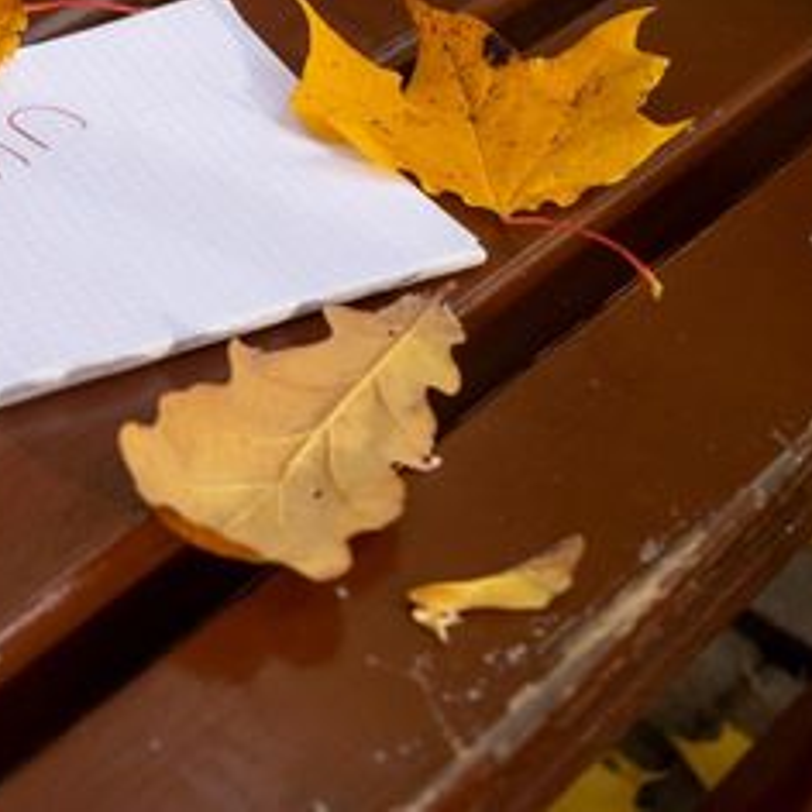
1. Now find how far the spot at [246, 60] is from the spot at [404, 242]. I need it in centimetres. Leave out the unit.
9.8
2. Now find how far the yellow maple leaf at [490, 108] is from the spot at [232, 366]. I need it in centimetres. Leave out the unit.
13.7
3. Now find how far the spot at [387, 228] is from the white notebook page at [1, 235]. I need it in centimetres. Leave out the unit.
10.1
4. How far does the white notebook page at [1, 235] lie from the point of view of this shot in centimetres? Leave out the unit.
74.5
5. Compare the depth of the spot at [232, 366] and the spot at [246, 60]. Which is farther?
spot at [246, 60]
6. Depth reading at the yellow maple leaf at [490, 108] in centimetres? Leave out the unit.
78.7
